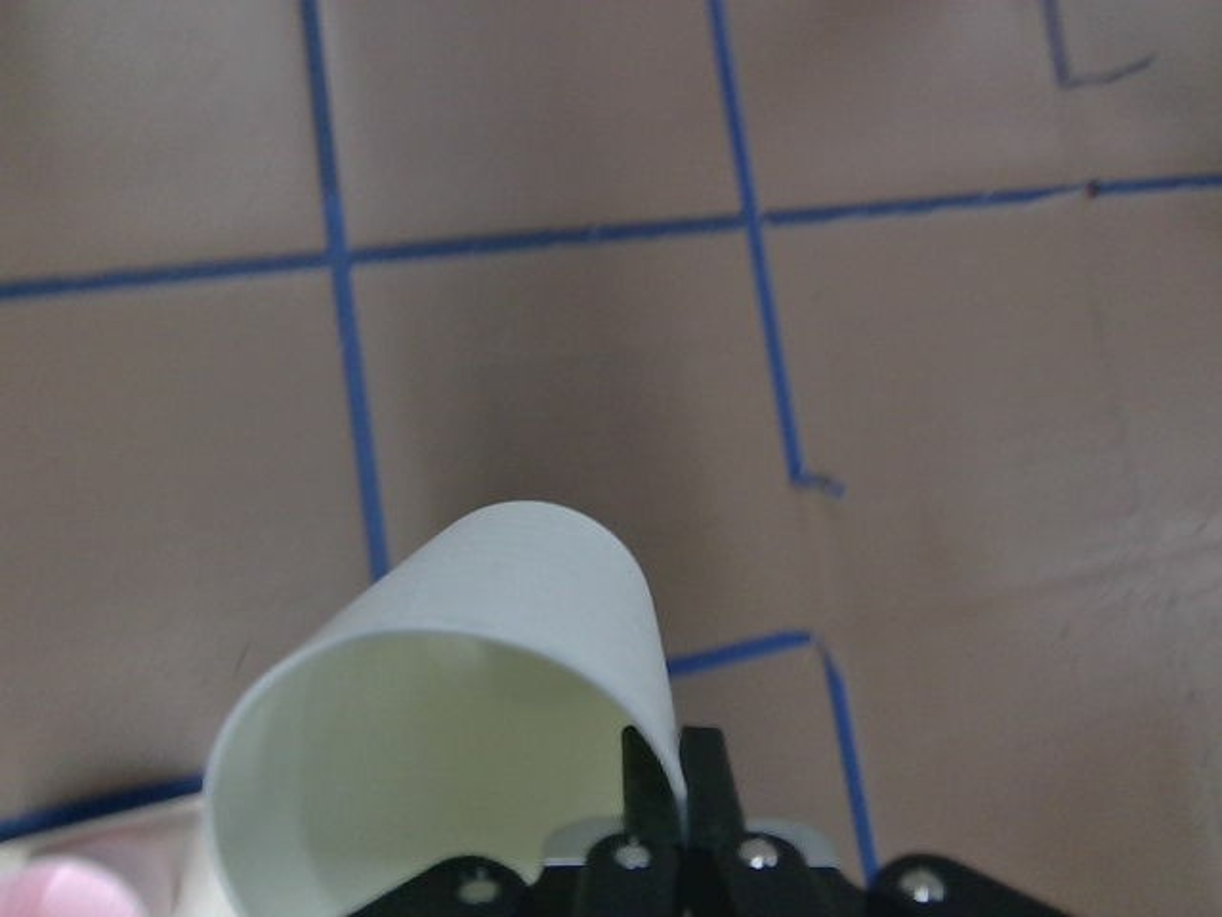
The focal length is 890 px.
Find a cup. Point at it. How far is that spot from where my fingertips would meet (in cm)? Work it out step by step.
Where the fingertips would meet: pixel (684, 779), depth ≈ 16.0 cm
Cup: pixel (447, 721), depth ≈ 20.2 cm
Ahead = object depth - fingertip depth = 20.2 - 16.0 = 4.2 cm
Right of the fingertips ≈ -5.1 cm
Down from the fingertips ≈ 0.1 cm
Total distance = √(ahead² + right² + down²) = √(4.2² + (-5.1)² + 0.1²) = 6.6 cm
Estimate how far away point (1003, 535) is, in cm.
52.2
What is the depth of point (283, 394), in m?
0.445
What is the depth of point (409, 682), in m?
0.202
